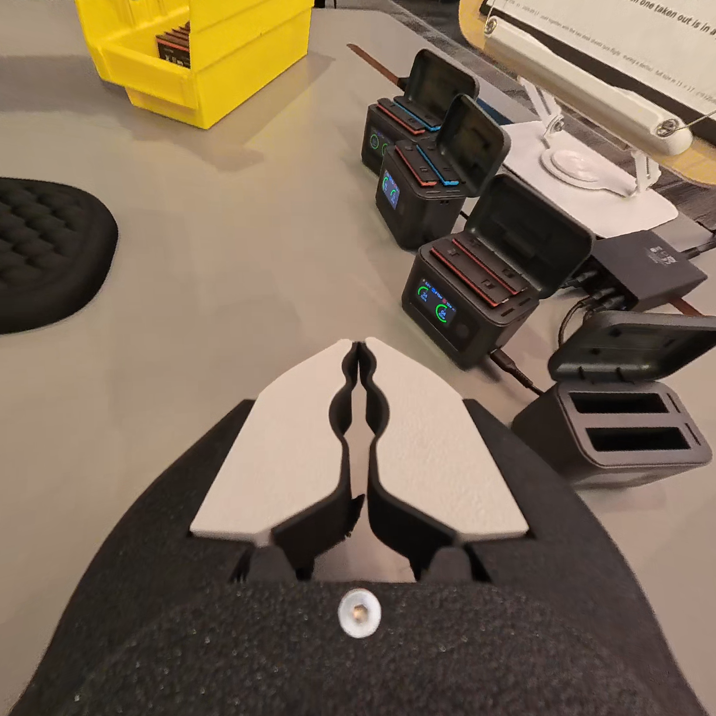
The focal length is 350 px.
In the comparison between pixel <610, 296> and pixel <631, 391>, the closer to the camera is pixel <631, 391>.
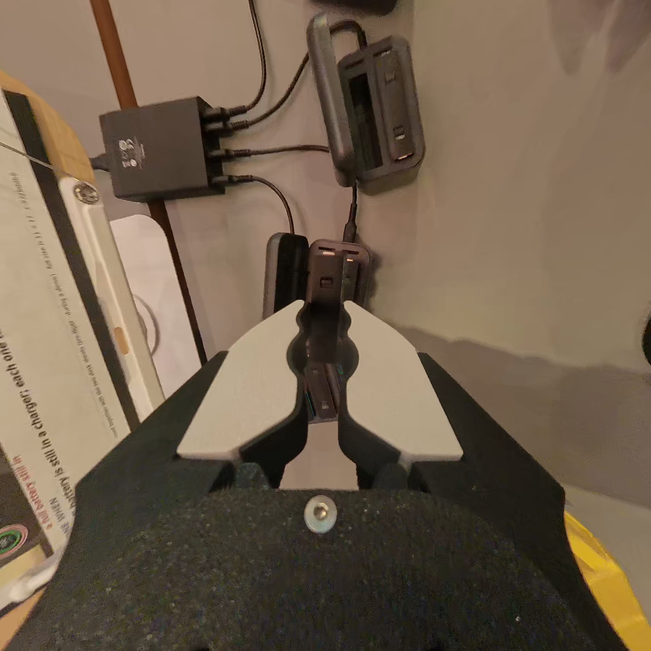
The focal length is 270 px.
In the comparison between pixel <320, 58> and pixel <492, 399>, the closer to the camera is pixel <320, 58>.
